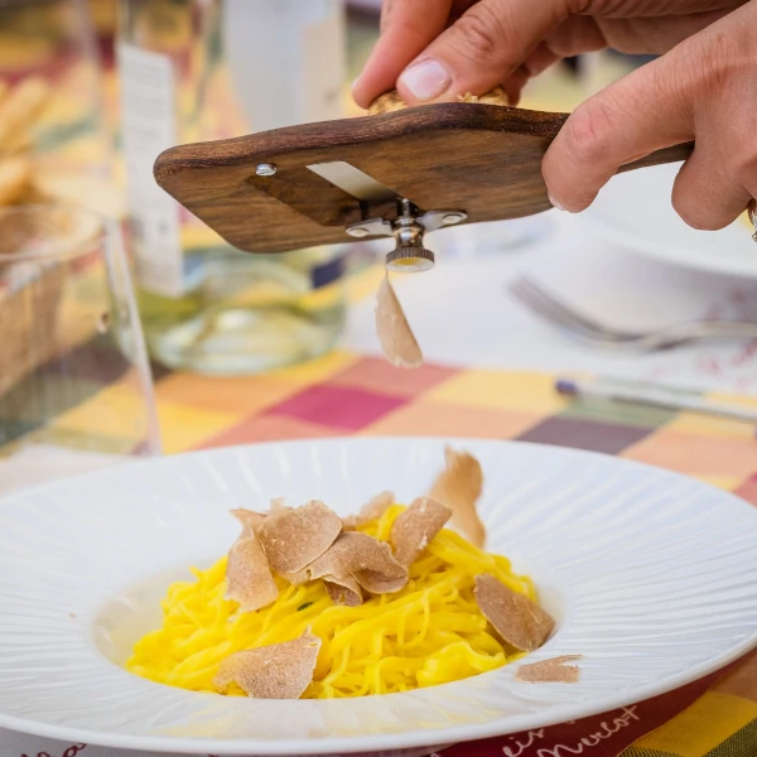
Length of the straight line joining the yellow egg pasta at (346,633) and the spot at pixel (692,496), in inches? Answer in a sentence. The yellow egg pasta at (346,633) and the spot at pixel (692,496) sit about 5.0in from each other.
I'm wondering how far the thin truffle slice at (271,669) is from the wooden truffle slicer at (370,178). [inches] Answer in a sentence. The direct distance between the wooden truffle slicer at (370,178) and the thin truffle slice at (271,669) works out to 5.9in.
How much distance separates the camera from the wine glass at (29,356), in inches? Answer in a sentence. The wine glass at (29,356) sits 28.5in from the camera.
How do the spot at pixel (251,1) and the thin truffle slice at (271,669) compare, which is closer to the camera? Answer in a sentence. Of the spot at pixel (251,1) and the thin truffle slice at (271,669), the one in front from the camera's view is the thin truffle slice at (271,669).
